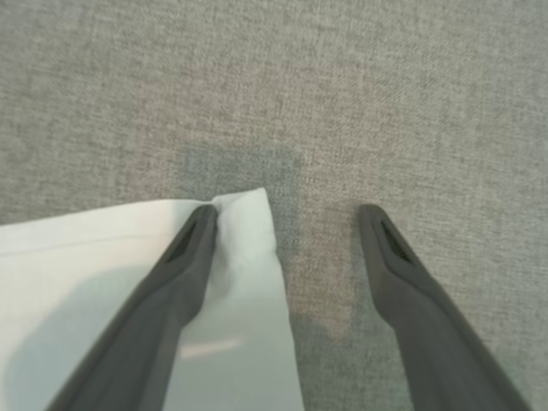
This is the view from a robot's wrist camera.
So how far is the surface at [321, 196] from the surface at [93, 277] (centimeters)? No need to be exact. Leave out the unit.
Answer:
6
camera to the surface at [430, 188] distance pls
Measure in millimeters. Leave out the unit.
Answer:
111
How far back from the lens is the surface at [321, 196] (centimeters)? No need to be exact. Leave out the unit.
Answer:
10
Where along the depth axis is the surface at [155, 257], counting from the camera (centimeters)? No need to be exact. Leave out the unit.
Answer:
10
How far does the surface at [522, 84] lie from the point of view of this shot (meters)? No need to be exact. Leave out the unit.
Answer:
0.12
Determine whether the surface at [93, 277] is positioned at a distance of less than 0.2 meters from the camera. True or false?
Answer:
True.
